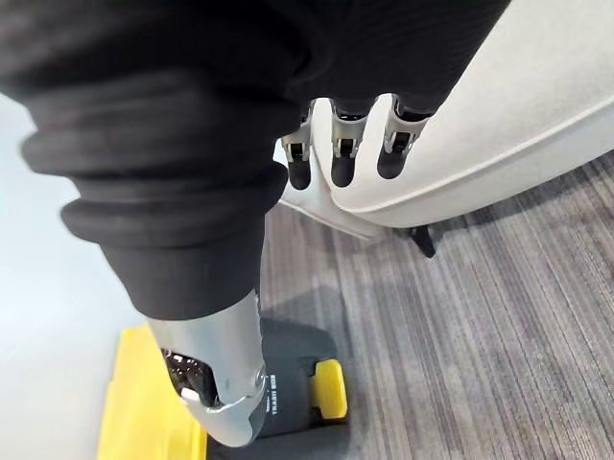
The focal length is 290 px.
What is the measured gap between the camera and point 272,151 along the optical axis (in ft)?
0.20

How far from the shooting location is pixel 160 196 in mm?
51

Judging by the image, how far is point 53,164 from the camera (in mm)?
50

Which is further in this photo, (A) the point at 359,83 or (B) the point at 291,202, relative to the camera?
(B) the point at 291,202

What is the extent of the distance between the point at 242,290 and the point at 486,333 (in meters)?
0.68

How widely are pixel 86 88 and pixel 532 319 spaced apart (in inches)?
28.50

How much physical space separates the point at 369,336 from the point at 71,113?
0.76 metres

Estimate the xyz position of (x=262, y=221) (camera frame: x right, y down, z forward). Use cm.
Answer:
(-0.9, -0.5, 7.0)

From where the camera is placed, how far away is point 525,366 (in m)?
0.54

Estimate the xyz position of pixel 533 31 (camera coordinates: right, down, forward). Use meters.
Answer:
(0.208, -0.185, 0.251)

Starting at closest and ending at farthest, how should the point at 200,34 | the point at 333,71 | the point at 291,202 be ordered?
the point at 200,34, the point at 333,71, the point at 291,202

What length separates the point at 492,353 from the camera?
58.0 centimetres

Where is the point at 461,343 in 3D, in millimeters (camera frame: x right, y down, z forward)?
(347, 219, 614)

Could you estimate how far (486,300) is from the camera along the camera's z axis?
606mm

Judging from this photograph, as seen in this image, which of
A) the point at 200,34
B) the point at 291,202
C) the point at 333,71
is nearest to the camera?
the point at 200,34

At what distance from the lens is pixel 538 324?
54.7 cm

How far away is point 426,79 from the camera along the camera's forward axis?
7.1 centimetres

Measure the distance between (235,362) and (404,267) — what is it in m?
0.70

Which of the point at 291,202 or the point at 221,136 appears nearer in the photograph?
the point at 221,136

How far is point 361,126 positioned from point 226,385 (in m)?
0.13

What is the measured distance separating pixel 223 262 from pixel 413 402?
0.72 meters

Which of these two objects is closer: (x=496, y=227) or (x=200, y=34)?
(x=200, y=34)

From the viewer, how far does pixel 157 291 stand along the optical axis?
62 millimetres
